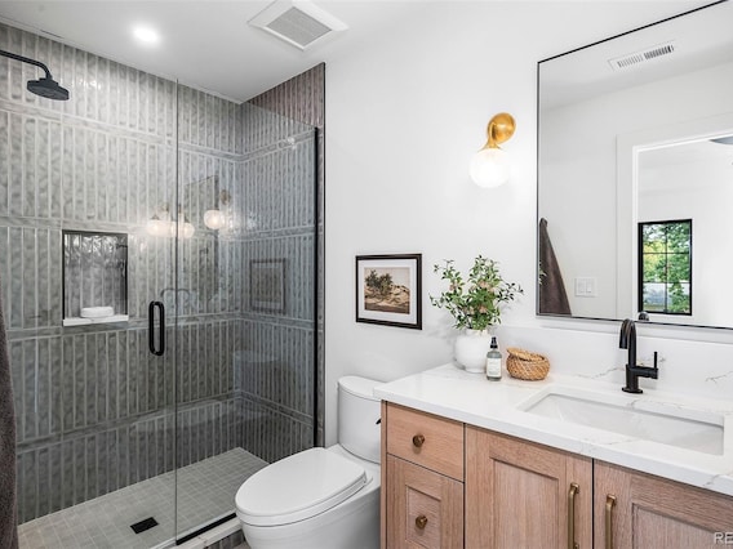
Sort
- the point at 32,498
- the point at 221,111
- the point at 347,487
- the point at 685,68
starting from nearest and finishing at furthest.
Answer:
the point at 685,68, the point at 347,487, the point at 32,498, the point at 221,111

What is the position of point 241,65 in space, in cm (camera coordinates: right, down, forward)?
(-72, -121, 246)

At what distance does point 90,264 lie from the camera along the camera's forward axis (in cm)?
196

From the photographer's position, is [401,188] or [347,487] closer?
[347,487]

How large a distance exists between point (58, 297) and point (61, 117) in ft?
2.54

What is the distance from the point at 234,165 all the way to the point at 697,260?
203cm

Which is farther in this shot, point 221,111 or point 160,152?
point 221,111

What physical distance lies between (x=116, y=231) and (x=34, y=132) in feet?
1.61

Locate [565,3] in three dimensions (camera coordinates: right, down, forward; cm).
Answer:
(74, -101, 153)

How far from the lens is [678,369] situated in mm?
1262

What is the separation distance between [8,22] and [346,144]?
164 centimetres

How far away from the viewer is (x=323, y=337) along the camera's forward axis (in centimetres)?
243

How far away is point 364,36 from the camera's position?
2.14 metres

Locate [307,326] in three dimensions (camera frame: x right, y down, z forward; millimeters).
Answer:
(-334, 300, 2421)

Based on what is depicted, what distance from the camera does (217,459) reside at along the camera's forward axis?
222 cm

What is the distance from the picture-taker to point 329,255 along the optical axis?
7.84 ft

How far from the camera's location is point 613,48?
143cm

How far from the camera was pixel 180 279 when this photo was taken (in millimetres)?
2083

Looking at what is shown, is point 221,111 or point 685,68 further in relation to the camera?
point 221,111

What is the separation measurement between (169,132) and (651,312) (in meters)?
2.36

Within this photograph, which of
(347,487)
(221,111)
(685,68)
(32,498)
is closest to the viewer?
(685,68)

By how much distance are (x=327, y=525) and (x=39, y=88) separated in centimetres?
208

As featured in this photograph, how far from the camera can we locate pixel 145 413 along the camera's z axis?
2119mm
